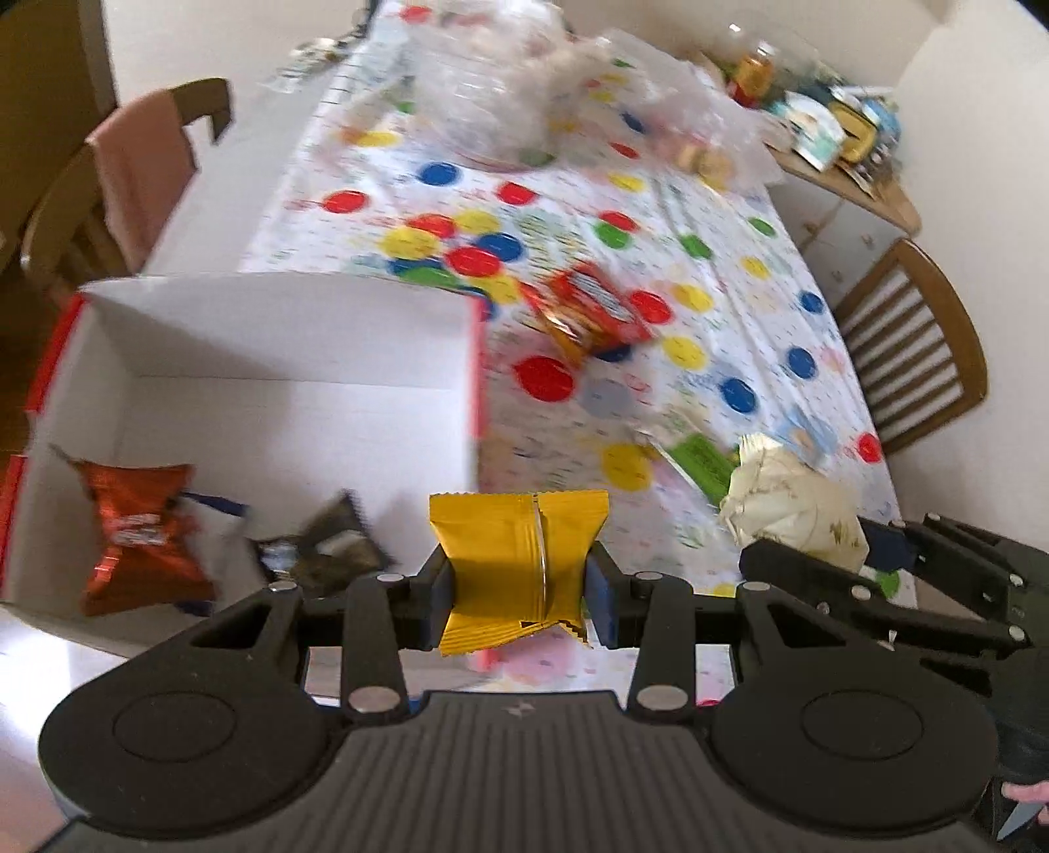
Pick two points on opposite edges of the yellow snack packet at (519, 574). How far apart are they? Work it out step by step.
True span ~ 4.2 cm
Opposite edges: (518, 494), (521, 637)
Apparent span = sqrt((521 - 518)**2 + (637 - 494)**2) = 143 px
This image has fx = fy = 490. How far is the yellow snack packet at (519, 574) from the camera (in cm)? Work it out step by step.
Depth = focal length * true span / apparent span = 490 * 4.2 / 143 = 14.4 cm
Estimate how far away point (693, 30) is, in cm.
69.1
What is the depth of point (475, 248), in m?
0.436
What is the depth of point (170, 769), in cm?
3.8
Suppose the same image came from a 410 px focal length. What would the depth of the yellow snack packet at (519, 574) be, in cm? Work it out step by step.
Depth = focal length * true span / apparent span = 410 * 4.2 / 143 = 12.0 cm
